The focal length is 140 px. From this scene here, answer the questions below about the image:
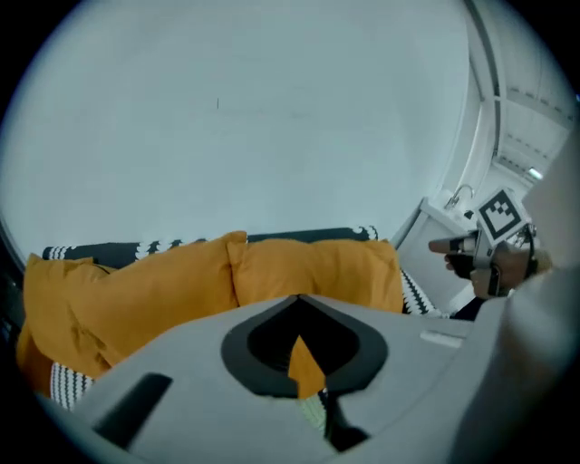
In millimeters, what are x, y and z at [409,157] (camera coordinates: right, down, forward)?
(433, -274, 384)

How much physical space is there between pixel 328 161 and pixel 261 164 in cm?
16.6

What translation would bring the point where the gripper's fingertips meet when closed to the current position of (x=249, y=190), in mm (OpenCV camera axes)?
(-108, -145, 190)

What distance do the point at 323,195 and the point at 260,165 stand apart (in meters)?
0.19

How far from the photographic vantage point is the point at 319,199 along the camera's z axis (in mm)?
376

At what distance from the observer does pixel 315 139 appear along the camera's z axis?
0.28 meters

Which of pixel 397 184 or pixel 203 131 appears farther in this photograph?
pixel 397 184

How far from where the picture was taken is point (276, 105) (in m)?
0.21

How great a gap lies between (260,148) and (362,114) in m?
0.27

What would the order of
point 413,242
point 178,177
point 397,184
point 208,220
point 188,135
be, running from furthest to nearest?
point 413,242 → point 397,184 → point 208,220 → point 178,177 → point 188,135

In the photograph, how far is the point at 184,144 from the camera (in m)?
0.20

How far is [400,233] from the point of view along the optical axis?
681mm

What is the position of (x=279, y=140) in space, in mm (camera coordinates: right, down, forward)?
(-29, -188, 257)

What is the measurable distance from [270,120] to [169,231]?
0.35m

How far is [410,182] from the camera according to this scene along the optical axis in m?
0.47

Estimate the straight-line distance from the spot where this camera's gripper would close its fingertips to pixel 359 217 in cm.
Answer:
44.5

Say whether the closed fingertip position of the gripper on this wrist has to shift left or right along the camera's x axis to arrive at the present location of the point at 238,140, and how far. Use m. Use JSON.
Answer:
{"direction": "left", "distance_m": 0.116}

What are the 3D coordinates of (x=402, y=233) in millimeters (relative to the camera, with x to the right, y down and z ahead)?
(658, 18, 695)

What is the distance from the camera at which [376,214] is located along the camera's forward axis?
0.50m

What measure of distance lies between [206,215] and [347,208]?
412 mm

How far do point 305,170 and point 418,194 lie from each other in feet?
2.08

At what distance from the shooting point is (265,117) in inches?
8.67

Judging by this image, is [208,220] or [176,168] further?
[208,220]

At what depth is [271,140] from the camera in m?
0.25

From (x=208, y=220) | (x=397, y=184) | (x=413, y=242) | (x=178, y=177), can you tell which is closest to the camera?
(x=178, y=177)

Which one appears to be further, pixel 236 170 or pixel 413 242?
pixel 413 242
